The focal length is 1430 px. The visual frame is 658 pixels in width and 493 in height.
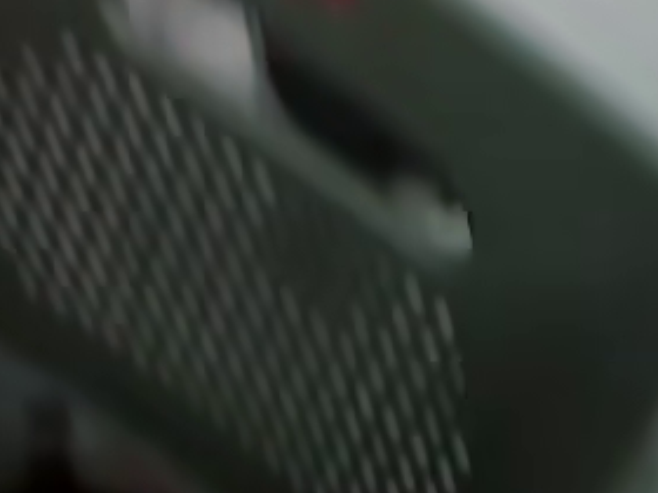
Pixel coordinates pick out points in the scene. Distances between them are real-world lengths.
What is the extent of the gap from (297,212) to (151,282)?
0.060 metres

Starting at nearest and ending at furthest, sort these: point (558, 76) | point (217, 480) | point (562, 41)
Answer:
point (558, 76) → point (217, 480) → point (562, 41)

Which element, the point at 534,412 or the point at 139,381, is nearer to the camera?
the point at 534,412

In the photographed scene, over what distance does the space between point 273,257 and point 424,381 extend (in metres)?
0.053

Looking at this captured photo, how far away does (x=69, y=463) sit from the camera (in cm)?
39.2

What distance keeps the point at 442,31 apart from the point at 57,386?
18.8 centimetres

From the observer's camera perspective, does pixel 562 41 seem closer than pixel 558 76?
No

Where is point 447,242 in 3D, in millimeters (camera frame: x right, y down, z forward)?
(30, -1, 364)

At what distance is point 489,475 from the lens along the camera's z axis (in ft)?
1.213

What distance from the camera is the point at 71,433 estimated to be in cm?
39.9

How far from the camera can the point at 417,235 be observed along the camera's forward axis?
1.188 feet

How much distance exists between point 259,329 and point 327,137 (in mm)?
58

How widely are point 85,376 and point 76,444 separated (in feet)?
0.178

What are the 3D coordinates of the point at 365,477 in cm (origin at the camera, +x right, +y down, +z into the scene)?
(1.0, 6.5, 40.1)

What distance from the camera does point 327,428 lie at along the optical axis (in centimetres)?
40.2

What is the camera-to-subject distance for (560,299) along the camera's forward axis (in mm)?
340

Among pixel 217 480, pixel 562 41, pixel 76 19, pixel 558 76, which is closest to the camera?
pixel 558 76

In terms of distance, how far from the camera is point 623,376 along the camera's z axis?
31.8cm

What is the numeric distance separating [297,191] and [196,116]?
0.034m

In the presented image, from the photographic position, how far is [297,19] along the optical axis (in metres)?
0.352

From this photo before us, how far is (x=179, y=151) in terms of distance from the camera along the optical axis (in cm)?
38.9

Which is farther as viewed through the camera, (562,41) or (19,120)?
(562,41)

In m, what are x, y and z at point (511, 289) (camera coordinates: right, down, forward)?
(0.045, 0.011, 0.350)
